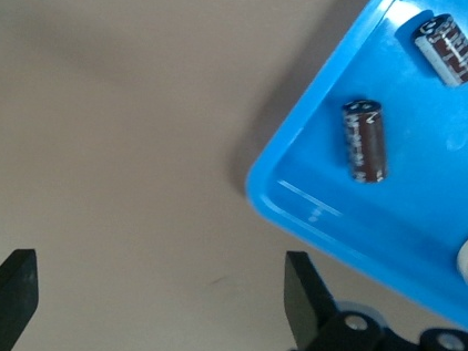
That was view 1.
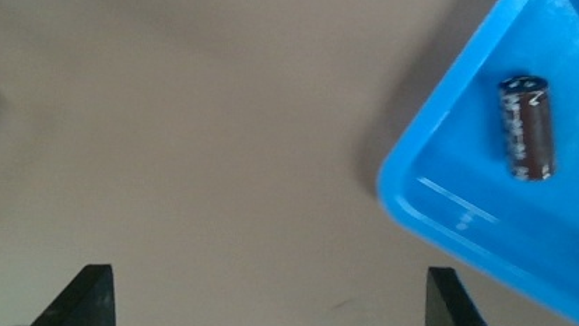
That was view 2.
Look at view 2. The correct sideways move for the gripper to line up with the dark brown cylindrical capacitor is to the right.
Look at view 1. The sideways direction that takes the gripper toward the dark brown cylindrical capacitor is right.
